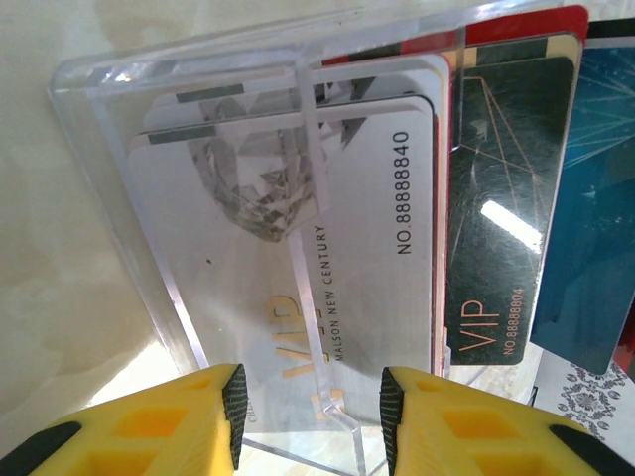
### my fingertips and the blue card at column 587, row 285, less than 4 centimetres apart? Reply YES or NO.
NO.

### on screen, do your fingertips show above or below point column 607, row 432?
Above.

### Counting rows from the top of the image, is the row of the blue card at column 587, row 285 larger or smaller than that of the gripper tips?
Smaller.

